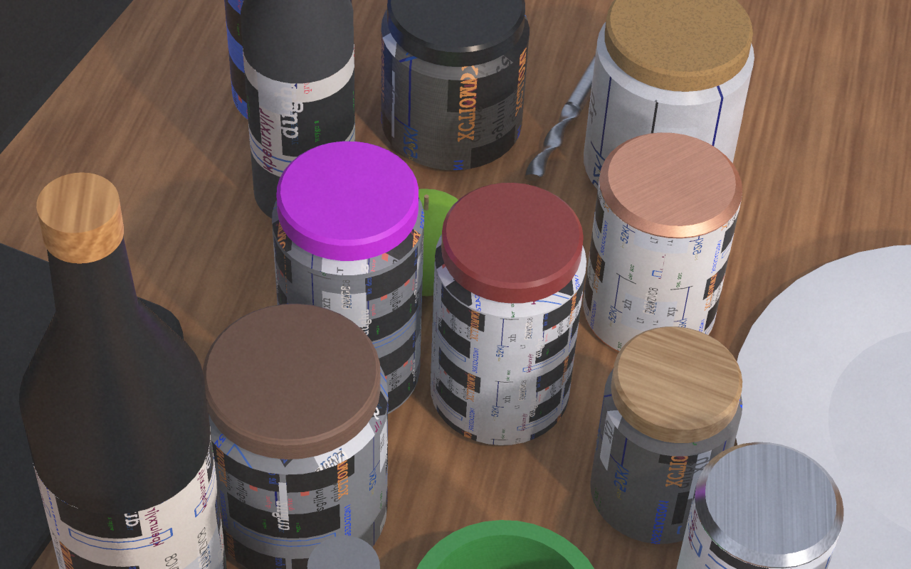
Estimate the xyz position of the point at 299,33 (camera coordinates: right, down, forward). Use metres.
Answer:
(-0.081, -0.130, 0.973)

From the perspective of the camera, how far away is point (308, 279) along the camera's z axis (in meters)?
0.906

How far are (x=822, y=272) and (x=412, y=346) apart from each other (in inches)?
9.73

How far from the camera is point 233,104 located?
3.759 ft

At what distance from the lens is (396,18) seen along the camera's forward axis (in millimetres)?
1054

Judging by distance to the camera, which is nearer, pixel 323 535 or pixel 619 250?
pixel 323 535

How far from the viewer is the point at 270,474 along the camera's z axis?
33.64 inches

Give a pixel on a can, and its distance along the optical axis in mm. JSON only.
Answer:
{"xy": [660, 237], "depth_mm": 947}

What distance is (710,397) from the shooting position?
2.904 ft

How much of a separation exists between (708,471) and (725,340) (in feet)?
0.698

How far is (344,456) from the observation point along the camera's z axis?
859mm

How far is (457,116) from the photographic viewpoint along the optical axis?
1074 millimetres

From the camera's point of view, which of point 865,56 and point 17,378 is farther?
point 865,56

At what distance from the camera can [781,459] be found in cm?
84.1

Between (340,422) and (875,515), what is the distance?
0.297m

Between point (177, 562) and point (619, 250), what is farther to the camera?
point (619, 250)

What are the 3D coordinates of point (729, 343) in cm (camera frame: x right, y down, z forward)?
(15.2, 3.3, 103.9)

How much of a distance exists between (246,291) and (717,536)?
346mm
